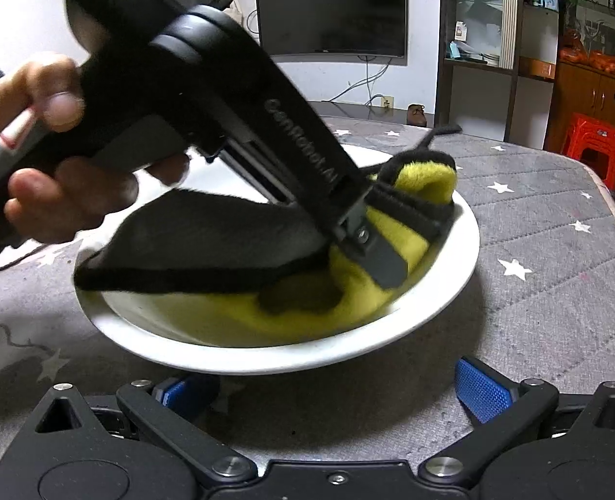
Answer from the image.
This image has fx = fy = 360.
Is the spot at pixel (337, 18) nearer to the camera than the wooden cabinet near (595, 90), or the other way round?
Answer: the wooden cabinet near (595, 90)
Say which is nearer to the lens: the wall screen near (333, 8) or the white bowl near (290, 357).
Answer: the white bowl
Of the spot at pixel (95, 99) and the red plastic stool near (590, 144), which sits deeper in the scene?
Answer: the red plastic stool near (590, 144)
